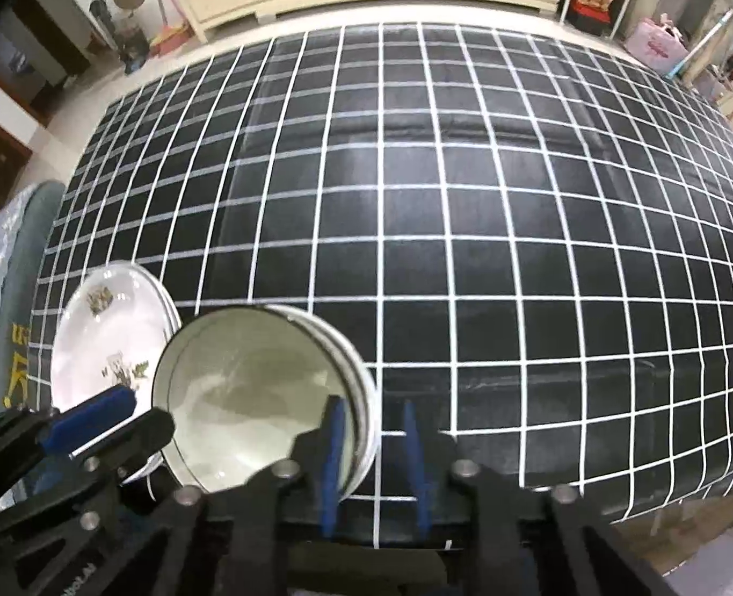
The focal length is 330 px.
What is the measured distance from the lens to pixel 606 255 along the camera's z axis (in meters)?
0.245

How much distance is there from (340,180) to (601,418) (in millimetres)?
315

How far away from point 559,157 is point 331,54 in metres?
0.324

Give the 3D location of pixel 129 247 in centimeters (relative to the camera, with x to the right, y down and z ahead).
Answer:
(-28.3, -6.6, 31.4)

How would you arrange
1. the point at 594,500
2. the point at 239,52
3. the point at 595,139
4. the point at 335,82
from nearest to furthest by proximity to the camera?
the point at 594,500, the point at 595,139, the point at 335,82, the point at 239,52

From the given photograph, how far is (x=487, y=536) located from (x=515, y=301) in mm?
223

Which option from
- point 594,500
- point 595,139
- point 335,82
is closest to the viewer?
point 594,500

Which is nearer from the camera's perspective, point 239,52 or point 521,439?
point 521,439

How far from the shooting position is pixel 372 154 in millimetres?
300

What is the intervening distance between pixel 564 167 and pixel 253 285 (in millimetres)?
326

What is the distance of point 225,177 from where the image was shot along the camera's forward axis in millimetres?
318

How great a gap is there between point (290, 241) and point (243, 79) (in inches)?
11.83

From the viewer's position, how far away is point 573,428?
0.691 feet

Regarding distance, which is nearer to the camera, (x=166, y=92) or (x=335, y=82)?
(x=335, y=82)

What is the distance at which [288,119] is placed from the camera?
0.330 meters

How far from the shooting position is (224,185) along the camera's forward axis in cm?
31.4

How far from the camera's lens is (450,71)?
32.6 centimetres

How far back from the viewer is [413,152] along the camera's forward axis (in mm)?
295

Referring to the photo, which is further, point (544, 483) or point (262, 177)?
point (262, 177)

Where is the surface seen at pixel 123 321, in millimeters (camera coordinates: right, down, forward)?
(-257, 20, 277)

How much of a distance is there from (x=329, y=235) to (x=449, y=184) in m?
0.118

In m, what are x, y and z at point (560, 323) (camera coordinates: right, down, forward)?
(0.159, 0.019, 0.236)

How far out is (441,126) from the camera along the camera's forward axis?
301mm
